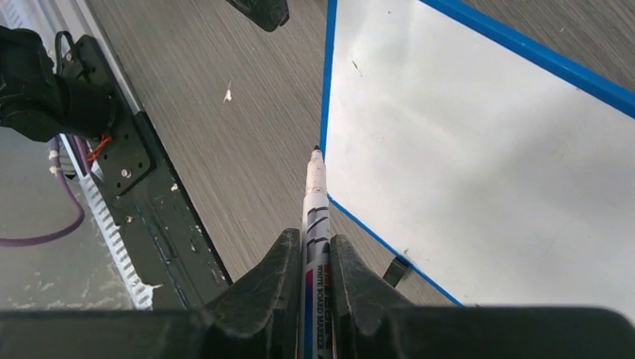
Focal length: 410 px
Please identify which of the point at (342, 62) and the point at (12, 66) is nearest the camera. Return JSON.
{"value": "point at (342, 62)"}

Give me the range from the camera to the point at (560, 181). [mm] Roughly is fine. Return JSON.
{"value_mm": 177}

Distance, the point at (560, 181) to the point at (342, 62)? [mm] Roughly is fine. Return JSON.
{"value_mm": 126}

What's the distance to the point at (465, 112) from the camera position? [mm] Roughly is fine. Return JSON.
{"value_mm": 191}

Which is farther from the spot the photo was taken from, the point at (6, 89) or the point at (131, 59)? Return JSON.
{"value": "point at (131, 59)"}

